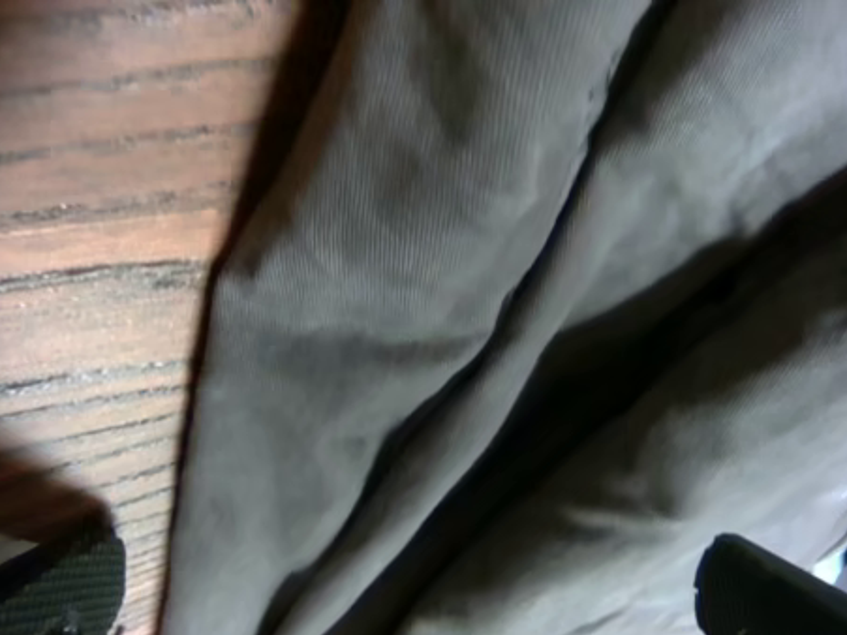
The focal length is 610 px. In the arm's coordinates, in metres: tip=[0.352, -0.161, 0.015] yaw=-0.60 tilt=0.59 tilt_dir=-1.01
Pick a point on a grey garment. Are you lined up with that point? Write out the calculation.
Grey garment: at (404, 346)
Spot straight below the gripper: (362, 487)
Gap right in the image: about 0.007 m
Gap up in the image: about 0.030 m
Image right, in the arm's axes = (cos(yaw), sin(yaw)) = (cos(-0.60), sin(-0.60)) = (0.825, -0.565)
Image up, in the arm's axes = (-sin(yaw), cos(yaw)) = (0.565, 0.825)
Move = gap right * image right + gap up * image up = 0.007 * (0.825, -0.565) + 0.030 * (0.565, 0.825) = (0.023, 0.021) m
Target = tip + move = (0.352, -0.161) + (0.023, 0.021) = (0.375, -0.140) m
Distance to move = sqrt(0.023^2 + 0.021^2) = 0.031 m
Lined up (within 0.02 m)? 0.031 >= 0.02, so no
